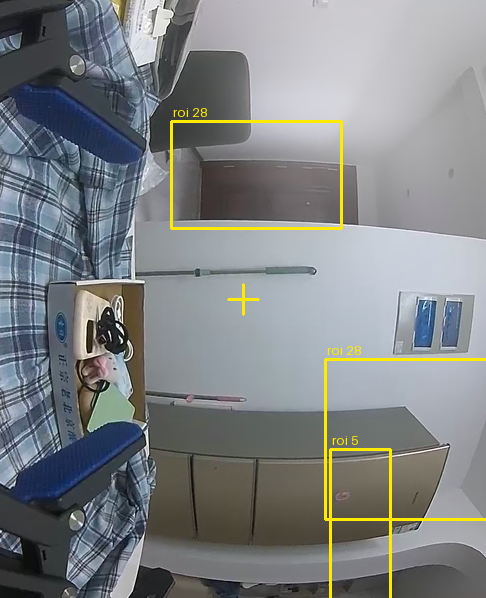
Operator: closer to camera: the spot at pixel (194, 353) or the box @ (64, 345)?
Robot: The box @ (64, 345).
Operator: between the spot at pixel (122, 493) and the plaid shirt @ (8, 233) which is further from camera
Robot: The spot at pixel (122, 493).
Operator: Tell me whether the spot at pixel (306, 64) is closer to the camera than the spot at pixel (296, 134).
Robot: Yes.
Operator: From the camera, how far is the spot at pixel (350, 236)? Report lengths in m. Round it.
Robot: Approx. 1.4 metres.
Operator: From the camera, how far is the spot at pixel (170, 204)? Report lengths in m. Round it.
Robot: Approx. 3.0 metres.
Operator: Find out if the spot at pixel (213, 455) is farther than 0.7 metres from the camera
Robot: Yes.
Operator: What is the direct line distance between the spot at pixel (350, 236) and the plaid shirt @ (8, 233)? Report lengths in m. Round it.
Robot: Approx. 1.4 metres.
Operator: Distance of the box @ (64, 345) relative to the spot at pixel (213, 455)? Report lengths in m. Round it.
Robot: Approx. 1.0 metres.
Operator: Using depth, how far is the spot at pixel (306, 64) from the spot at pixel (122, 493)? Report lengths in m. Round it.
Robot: Approx. 2.5 metres.
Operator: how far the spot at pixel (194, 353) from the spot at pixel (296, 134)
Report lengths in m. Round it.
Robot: Approx. 2.7 metres.
